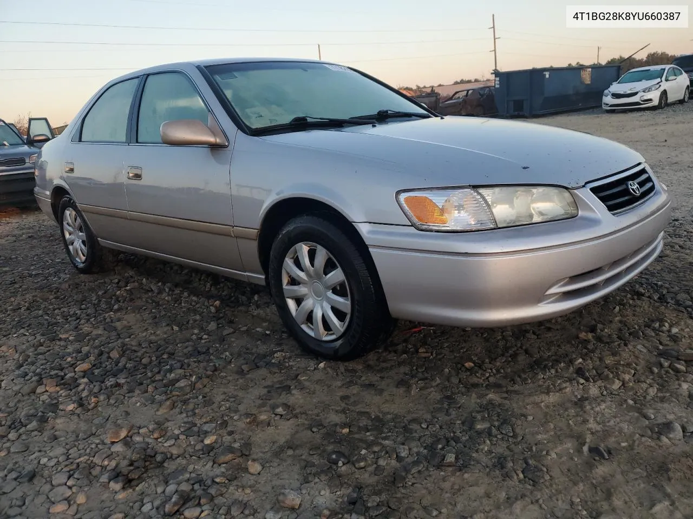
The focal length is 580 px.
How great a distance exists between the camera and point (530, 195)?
7.72 feet

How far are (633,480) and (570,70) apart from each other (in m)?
22.0

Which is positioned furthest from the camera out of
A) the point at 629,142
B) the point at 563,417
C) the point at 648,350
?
the point at 629,142

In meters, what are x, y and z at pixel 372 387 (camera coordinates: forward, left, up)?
(2.62, -0.12, -0.58)

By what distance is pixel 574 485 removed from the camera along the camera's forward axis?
1.87 metres

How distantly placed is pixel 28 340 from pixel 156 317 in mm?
730

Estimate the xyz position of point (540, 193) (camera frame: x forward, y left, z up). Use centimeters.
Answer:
(237, -79, 27)

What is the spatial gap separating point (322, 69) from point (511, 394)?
2479 mm

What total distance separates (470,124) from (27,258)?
4.57 metres

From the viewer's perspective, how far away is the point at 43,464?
2.21 meters

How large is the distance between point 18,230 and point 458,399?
22.8 ft

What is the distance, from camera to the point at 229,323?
351 cm

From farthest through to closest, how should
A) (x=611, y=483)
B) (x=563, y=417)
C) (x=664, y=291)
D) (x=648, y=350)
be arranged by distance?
1. (x=664, y=291)
2. (x=648, y=350)
3. (x=563, y=417)
4. (x=611, y=483)

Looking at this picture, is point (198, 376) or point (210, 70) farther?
point (210, 70)

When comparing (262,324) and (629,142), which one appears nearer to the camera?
(262,324)

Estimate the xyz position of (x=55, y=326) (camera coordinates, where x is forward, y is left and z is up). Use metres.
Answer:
(3.67, 1.84, -0.42)

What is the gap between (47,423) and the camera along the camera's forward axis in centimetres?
251

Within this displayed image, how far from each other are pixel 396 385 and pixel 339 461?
60 centimetres

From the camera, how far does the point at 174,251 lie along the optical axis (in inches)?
145

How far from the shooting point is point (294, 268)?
2883 millimetres

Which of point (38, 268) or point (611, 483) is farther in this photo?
point (38, 268)

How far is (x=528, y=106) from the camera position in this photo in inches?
803

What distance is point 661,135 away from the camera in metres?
11.5
